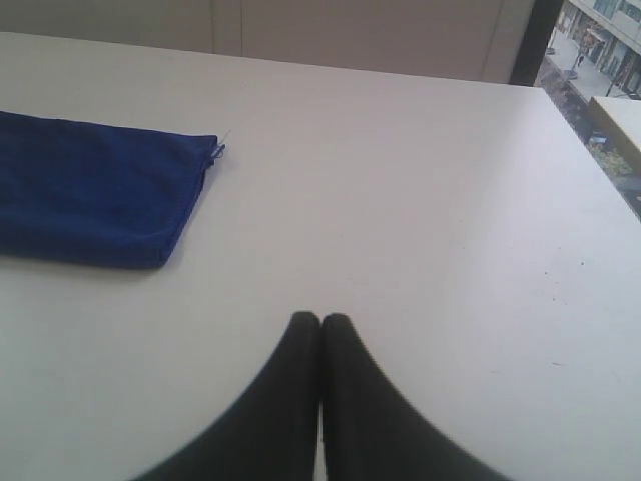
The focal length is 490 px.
> Find the blue towel and give the pixel.
(95,191)
> Guess how far the spot at pixel (437,309) is from the lens. Reply in plain English.
The scene depth at the spot at pixel (437,309) is 33.7 centimetres.
